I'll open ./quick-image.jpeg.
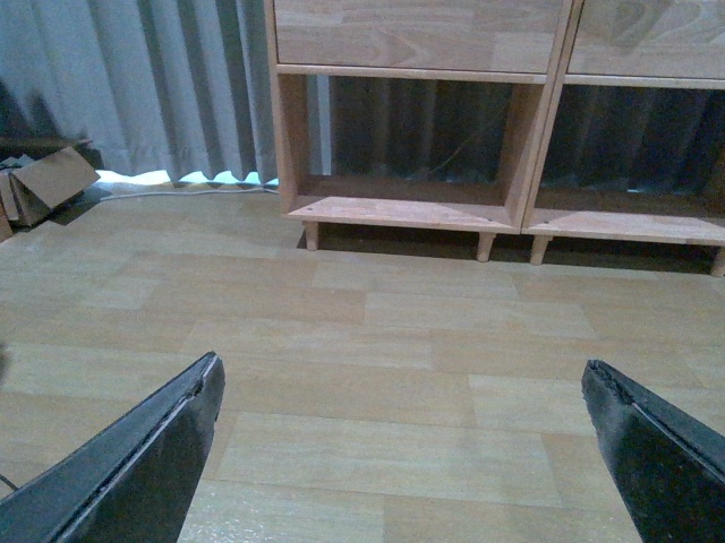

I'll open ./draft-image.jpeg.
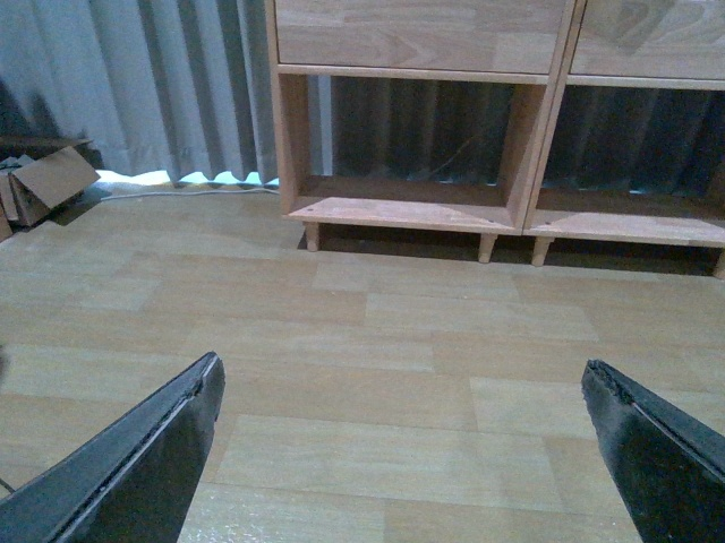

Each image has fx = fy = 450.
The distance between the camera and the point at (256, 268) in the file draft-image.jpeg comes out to one thousand one hundred forty-one millimetres.
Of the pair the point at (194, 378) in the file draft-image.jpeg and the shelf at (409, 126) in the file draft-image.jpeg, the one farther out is the shelf at (409, 126) in the file draft-image.jpeg.
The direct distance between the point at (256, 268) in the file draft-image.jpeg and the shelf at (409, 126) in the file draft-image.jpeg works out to six hundred twenty-eight millimetres.
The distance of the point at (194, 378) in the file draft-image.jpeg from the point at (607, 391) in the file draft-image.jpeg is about eighty-three millimetres.
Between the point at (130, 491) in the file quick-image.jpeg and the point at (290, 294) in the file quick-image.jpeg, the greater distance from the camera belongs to the point at (290, 294) in the file quick-image.jpeg.
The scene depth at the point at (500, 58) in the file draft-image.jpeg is nine hundred seventeen millimetres.
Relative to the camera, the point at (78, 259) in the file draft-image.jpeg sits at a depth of one thousand one hundred fifty-nine millimetres.
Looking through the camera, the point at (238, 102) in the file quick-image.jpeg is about one thousand three hundred seventy millimetres away.
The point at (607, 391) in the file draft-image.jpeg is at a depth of ninety-two millimetres.
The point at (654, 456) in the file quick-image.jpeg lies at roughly seventy-nine millimetres from the camera.
